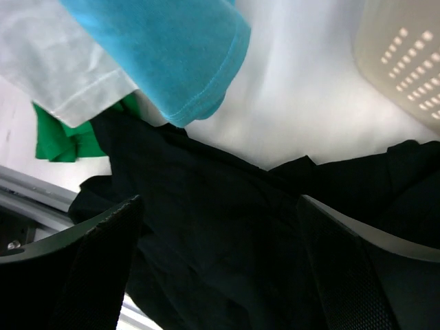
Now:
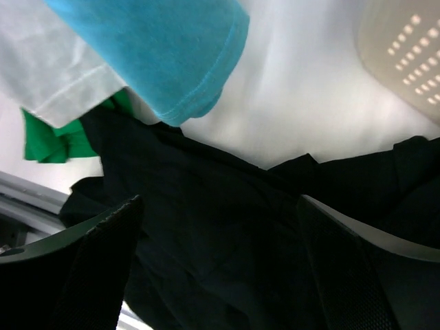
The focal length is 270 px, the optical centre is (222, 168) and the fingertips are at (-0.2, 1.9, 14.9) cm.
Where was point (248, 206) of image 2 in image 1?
[249, 204]
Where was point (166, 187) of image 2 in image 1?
[171, 185]
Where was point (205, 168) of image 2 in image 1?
[209, 168]
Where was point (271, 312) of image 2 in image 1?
[270, 305]
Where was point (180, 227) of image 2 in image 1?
[184, 223]
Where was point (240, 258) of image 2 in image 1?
[241, 253]
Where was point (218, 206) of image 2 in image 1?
[221, 204]
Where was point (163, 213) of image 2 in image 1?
[168, 210]
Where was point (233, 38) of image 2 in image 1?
[235, 48]
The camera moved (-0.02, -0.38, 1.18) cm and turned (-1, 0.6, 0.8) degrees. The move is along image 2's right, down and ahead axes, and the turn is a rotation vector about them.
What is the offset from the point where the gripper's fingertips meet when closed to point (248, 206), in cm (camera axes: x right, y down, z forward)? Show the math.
Same point in image 1: (249, 204)
Lens distortion: small
Without the rotation = (249, 204) rotated by (1, -0.6, -0.8) degrees = (247, 199)
Disparity in y = 199 - 206 = -7 px, too small to triangulate
Estimated depth: about 19.3 cm
Right of the camera = (x - centre x) * depth / focal length = (248 - 222) * 19.3 / 270 = 1.9 cm
Down from the camera = (y - centre y) * depth / focal length = (206 - 168) * 19.3 / 270 = 2.7 cm
Offset = (right, down, depth) - fingertips = (1.9, 2.7, 19.3) - (-0.2, 1.9, 14.9) = (2.1, 0.8, 4.4) cm
Between the fingers? no
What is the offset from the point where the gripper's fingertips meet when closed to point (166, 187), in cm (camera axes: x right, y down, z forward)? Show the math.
Same point in image 1: (171, 185)
Lens distortion: small
Without the rotation = (171, 185) rotated by (1, -0.6, -0.8) degrees = (168, 181)
Disparity in y = 181 - 187 = -6 px, too small to triangulate
Estimated depth: about 22.1 cm
Right of the camera = (x - centre x) * depth / focal length = (166 - 222) * 22.1 / 270 = -4.6 cm
Down from the camera = (y - centre y) * depth / focal length = (187 - 168) * 22.1 / 270 = 1.6 cm
Offset = (right, down, depth) - fingertips = (-4.6, 1.6, 22.1) - (-0.2, 1.9, 14.9) = (-4.4, -0.3, 7.2) cm
Between the fingers? no
